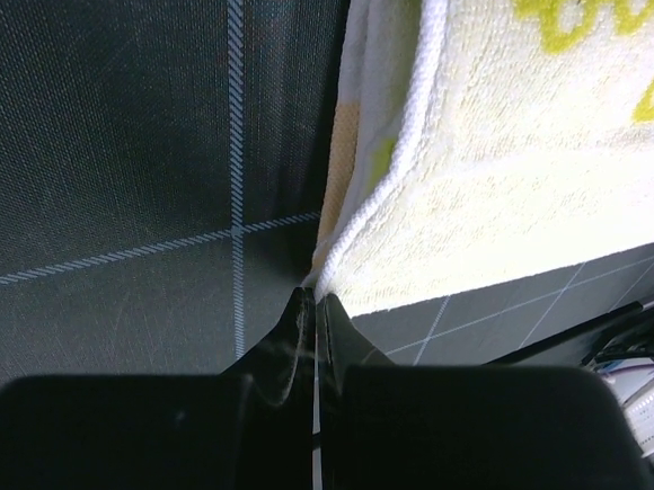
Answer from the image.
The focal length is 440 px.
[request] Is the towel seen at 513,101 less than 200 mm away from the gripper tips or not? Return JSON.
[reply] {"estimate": true}
